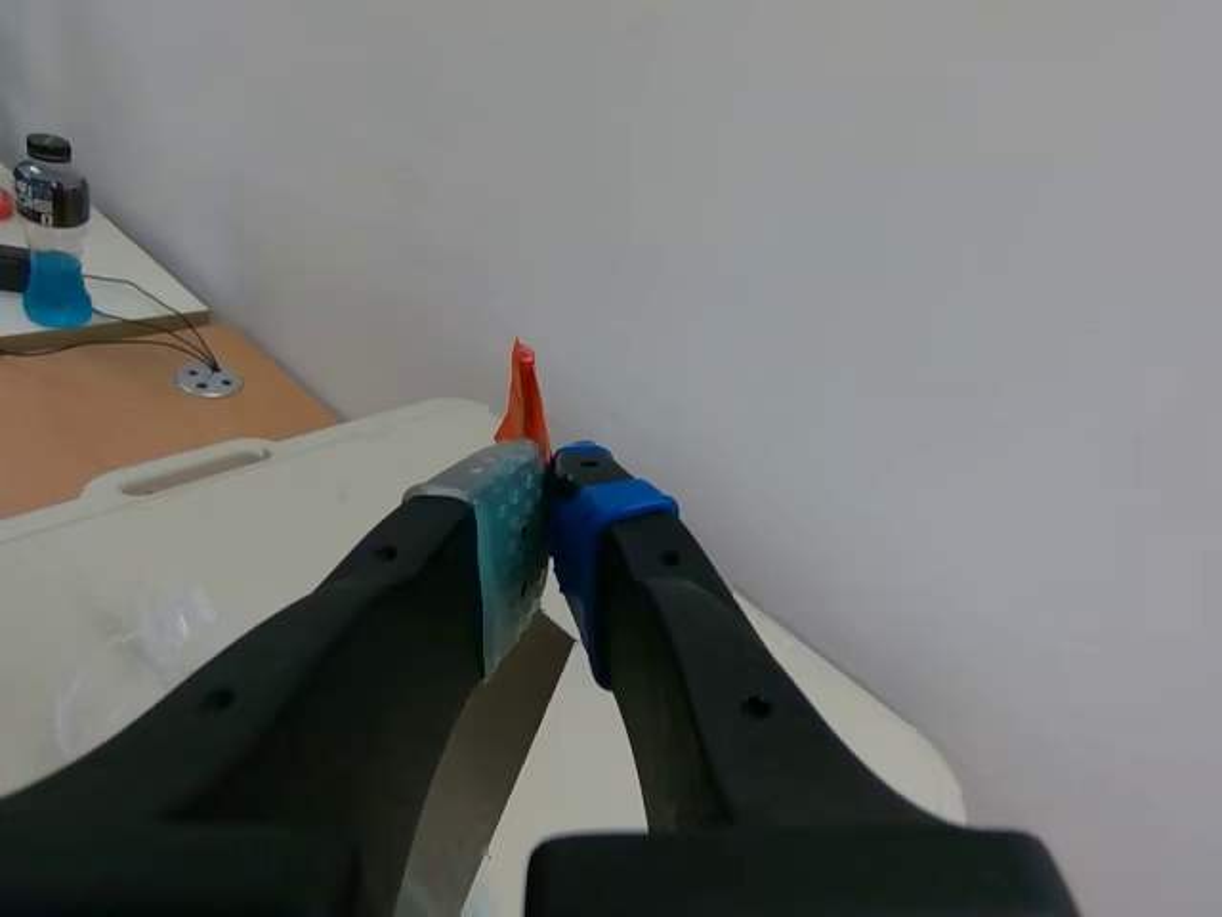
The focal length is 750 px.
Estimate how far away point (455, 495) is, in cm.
10.5
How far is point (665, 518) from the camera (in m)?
0.103
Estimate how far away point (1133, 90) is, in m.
0.448
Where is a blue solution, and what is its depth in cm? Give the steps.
Position in the image: (58, 300)
Opposite edges: (57, 253), (57, 327)
Size in pixels = 327 - 253 = 74 px
True size ≈ 8.9 cm
Distance = focal length * true size / size in pixels = 750 * 8.9 / 74 = 90.2 cm
